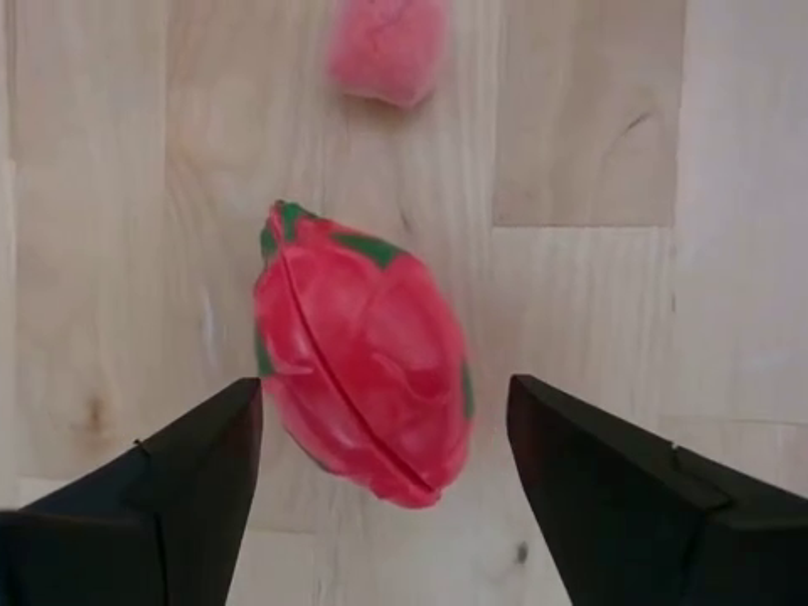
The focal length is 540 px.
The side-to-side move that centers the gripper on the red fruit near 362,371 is 4 millimetres to the left.
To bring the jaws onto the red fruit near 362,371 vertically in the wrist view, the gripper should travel 4 millimetres up.
